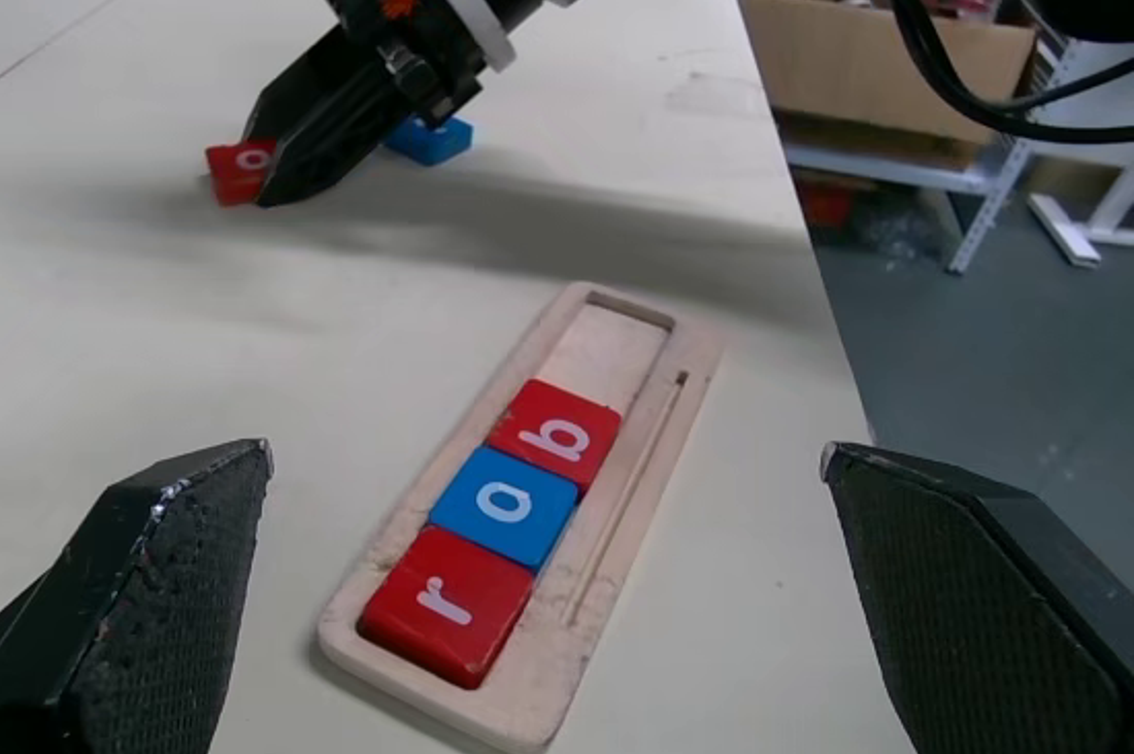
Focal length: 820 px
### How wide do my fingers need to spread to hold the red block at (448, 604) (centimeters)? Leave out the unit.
3.1

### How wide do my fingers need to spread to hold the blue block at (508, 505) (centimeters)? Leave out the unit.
3.2

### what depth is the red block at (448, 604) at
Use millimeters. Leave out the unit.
191

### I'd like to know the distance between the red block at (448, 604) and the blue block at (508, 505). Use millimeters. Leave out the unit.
35

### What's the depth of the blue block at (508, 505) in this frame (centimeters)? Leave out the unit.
21.4

